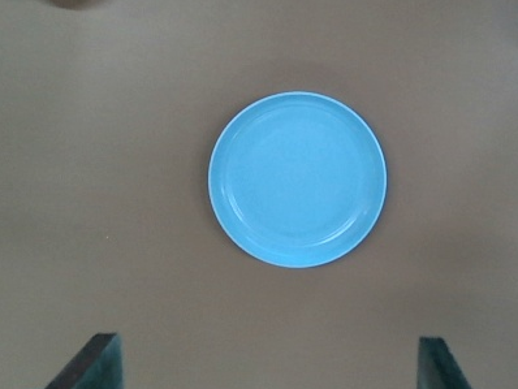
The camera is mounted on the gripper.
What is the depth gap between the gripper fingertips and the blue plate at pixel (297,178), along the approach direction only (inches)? about 16.5 inches
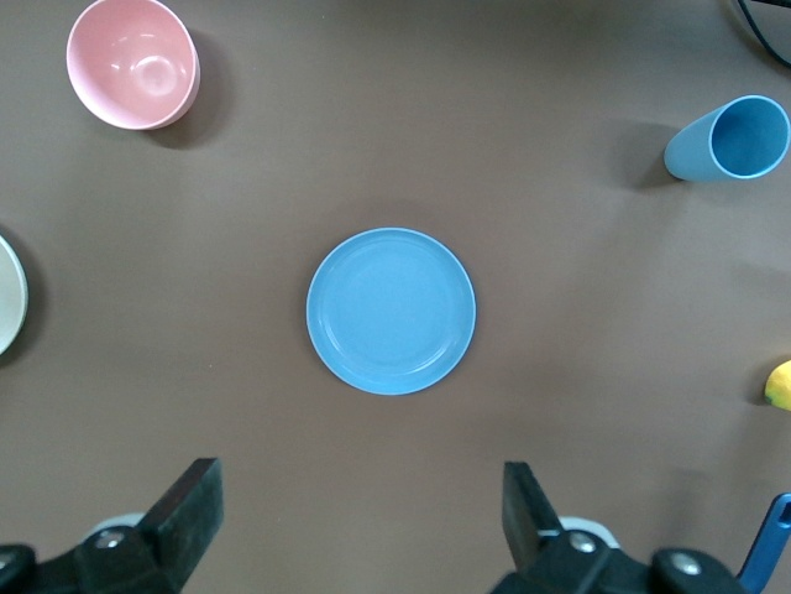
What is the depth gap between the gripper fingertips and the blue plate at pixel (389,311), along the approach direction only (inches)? about 16.5 inches
